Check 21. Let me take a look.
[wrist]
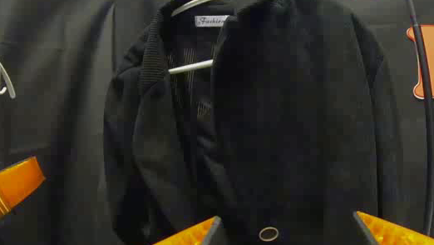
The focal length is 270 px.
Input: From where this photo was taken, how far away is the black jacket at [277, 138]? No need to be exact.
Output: 27 centimeters
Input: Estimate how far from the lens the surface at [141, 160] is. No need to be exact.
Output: 34 centimeters
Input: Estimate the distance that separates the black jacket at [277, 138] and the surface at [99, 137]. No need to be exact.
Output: 102 centimeters
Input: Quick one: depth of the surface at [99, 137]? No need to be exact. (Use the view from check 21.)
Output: 110 centimeters
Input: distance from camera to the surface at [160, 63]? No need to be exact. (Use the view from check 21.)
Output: 34 centimeters
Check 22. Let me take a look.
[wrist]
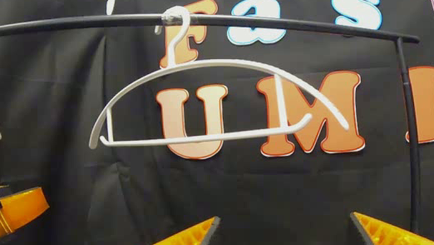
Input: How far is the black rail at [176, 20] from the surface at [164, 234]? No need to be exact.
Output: 102 centimeters
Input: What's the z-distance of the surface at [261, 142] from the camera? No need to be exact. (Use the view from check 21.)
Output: 27 centimeters
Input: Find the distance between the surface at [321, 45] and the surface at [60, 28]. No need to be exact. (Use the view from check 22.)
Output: 84 centimeters
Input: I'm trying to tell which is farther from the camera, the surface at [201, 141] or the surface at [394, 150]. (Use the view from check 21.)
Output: the surface at [201, 141]
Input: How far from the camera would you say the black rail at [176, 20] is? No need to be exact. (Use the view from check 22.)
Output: 35 centimeters
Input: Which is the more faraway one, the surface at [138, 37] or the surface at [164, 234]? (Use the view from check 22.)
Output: the surface at [138, 37]
